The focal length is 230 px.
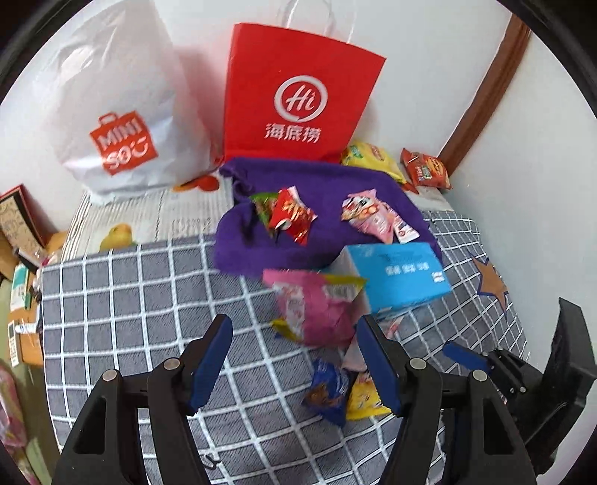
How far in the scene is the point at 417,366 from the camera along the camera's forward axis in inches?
2.73

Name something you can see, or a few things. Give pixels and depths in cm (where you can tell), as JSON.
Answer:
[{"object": "white plastic bag", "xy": [119, 112]}, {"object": "red paper bag", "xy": [299, 93], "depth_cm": 28.6}, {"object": "purple cloth", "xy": [317, 179], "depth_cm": 41.5}, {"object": "small blue packet", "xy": [328, 388], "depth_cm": 20.0}, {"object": "yellow packet", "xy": [364, 399], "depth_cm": 19.3}, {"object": "pink bag", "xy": [317, 302], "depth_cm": 20.8}]

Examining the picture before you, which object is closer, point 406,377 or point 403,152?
point 406,377

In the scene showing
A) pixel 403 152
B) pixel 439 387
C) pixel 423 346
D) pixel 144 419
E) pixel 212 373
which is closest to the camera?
pixel 439 387

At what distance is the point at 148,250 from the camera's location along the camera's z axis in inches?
9.65

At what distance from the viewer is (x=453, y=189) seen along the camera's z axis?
624mm

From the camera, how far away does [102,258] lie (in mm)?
216

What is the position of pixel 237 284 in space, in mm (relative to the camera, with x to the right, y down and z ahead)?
(-66, 31, 263)

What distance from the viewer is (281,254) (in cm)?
25.8

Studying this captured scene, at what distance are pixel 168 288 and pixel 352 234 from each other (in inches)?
10.68

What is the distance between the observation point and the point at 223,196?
1.147 ft

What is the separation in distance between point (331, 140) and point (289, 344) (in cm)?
34.4

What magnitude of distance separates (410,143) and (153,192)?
2.163 feet

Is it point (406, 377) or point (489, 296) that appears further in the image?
point (489, 296)

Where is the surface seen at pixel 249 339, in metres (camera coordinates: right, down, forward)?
(-0.048, 0.085, 0.230)

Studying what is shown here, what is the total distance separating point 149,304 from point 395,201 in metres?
0.452

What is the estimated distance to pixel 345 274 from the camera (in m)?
0.267

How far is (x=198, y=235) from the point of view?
28.0 centimetres
